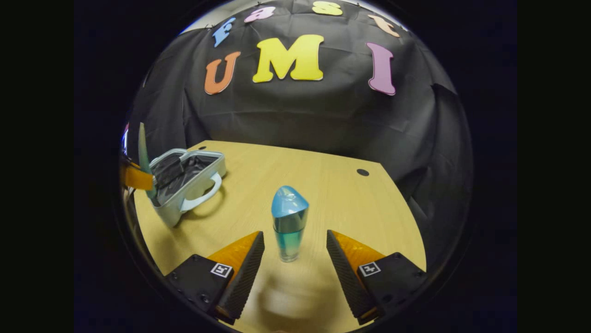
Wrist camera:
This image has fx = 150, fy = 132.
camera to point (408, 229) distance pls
27.6 cm.
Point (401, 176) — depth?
71.8 cm.
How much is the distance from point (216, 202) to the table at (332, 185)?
36.7 cm.
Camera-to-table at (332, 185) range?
47.2 cm.
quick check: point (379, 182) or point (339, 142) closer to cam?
Point (379, 182).
